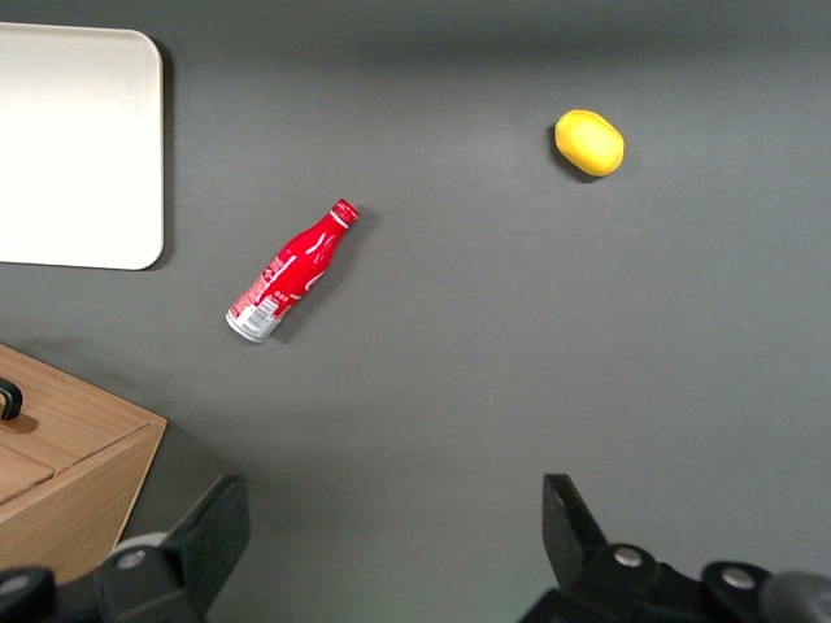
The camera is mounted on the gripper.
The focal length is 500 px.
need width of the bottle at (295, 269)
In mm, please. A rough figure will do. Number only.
47

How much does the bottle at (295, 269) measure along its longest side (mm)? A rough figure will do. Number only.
182

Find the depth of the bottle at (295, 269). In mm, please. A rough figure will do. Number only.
526

